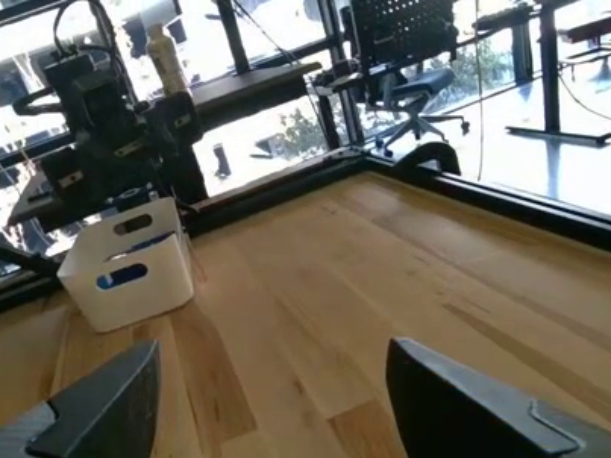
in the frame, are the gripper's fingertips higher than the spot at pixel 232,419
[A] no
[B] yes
B
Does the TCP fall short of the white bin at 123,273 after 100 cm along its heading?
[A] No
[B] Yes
A
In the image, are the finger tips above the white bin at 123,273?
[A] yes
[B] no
B
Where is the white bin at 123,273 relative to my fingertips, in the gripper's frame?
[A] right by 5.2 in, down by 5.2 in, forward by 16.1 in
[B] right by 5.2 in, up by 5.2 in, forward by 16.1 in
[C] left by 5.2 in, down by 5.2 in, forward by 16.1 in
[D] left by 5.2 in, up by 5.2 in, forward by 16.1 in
C
